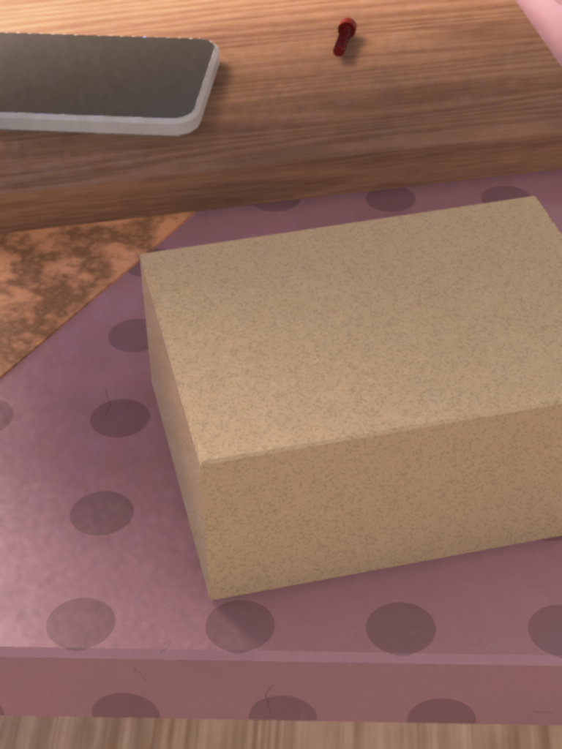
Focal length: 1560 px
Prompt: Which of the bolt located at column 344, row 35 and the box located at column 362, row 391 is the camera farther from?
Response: The bolt

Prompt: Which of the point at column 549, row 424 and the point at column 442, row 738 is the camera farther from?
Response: The point at column 442, row 738

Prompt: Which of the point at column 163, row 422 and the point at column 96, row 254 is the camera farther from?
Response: The point at column 96, row 254

